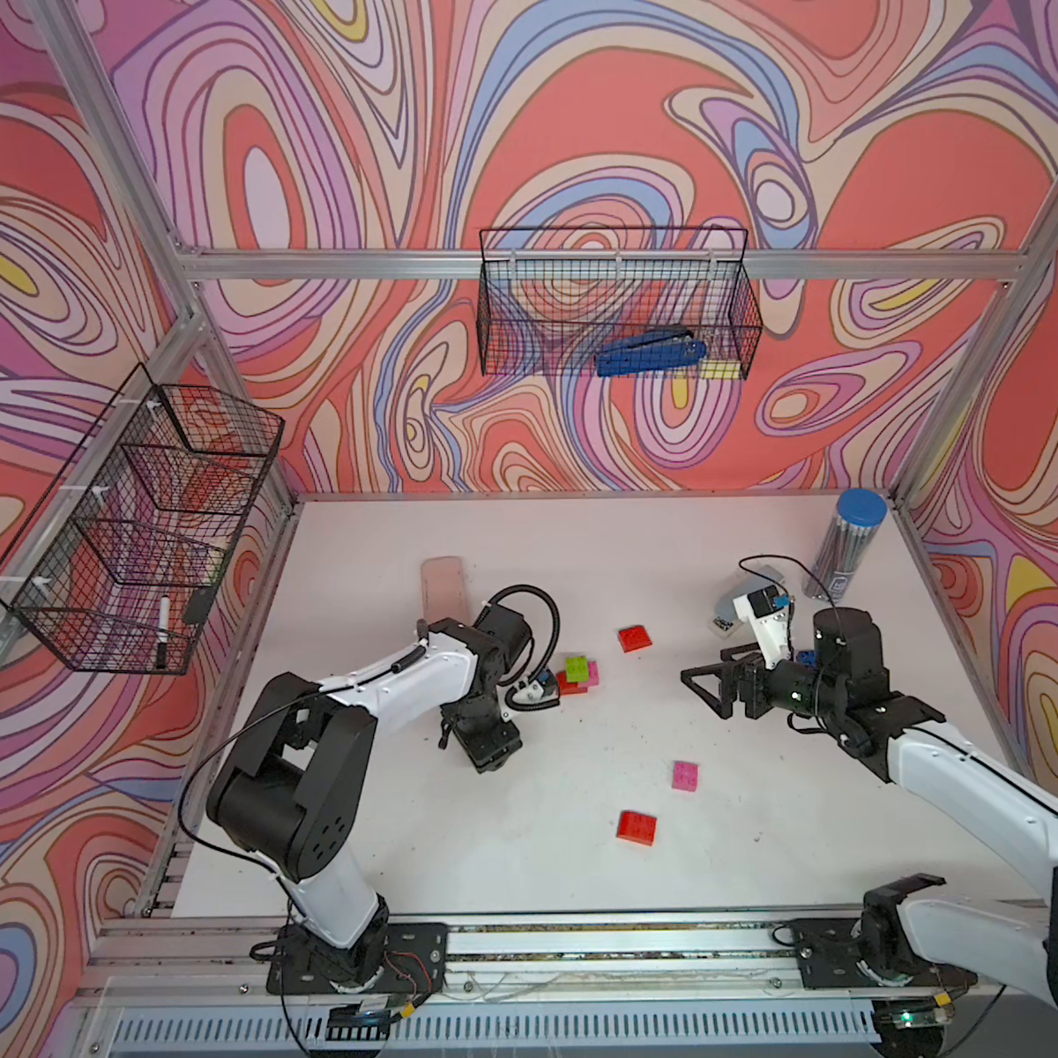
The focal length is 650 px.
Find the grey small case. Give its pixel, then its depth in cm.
(718, 626), 102.9 cm
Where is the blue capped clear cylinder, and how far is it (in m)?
(861, 510), 0.929 m
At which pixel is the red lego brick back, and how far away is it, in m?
(633, 638), 1.004 m
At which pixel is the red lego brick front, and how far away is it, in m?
(640, 828), 0.831 m
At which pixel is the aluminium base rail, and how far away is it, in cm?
(614, 983), 74.2 cm
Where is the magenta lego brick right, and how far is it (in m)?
(687, 776), 0.874 m
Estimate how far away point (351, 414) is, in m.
1.13
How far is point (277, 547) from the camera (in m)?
1.20
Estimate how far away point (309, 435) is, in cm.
115.9
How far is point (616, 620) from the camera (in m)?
1.06
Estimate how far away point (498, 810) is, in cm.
87.4
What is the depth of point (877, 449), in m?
1.20
